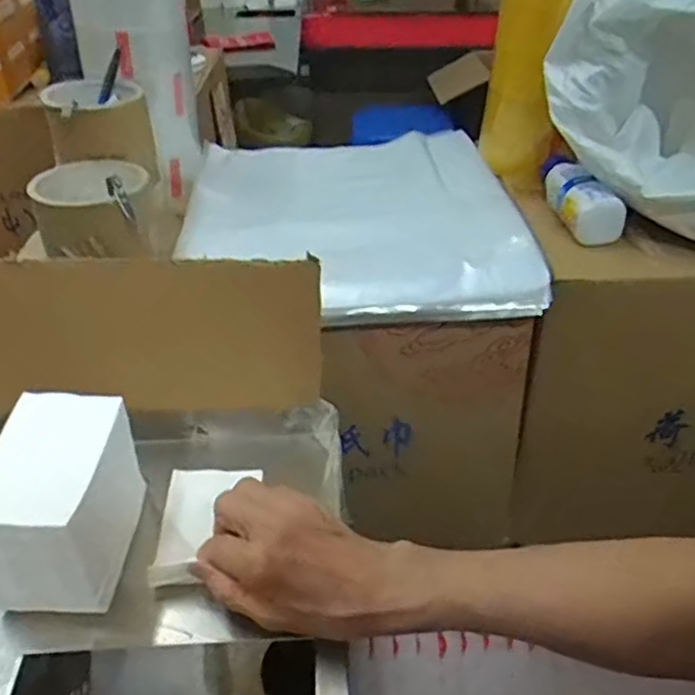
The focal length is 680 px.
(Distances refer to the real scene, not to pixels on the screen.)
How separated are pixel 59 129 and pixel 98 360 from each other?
0.26 m

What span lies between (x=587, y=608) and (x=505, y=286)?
29.3cm

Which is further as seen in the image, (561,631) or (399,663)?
(399,663)

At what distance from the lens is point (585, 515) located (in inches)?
30.93

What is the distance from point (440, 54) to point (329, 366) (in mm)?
1599

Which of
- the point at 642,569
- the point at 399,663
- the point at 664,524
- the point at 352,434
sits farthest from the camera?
the point at 664,524

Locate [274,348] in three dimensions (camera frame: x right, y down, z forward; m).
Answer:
(-0.054, 0.001, 0.503)

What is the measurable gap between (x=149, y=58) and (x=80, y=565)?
52.0cm

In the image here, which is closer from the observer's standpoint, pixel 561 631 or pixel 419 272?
pixel 561 631

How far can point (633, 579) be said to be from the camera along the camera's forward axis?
1.261 ft

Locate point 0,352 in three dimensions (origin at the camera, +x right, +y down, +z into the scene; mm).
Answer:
(-246, 3, 481)

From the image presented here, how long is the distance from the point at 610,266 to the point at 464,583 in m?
0.34

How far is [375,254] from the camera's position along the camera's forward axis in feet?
2.12

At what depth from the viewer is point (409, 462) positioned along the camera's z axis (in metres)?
0.72

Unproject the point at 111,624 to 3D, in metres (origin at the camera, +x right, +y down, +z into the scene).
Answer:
(-0.148, 0.173, 0.424)

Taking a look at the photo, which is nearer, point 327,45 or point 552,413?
point 552,413

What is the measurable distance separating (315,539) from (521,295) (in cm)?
30.7

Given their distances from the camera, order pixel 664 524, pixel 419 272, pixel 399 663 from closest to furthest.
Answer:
1. pixel 399 663
2. pixel 419 272
3. pixel 664 524

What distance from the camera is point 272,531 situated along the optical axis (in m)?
0.39

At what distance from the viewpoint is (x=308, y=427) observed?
54.4 centimetres

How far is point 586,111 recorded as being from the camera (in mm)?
596

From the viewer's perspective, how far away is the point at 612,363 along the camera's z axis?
2.178ft

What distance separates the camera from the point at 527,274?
59.2 cm
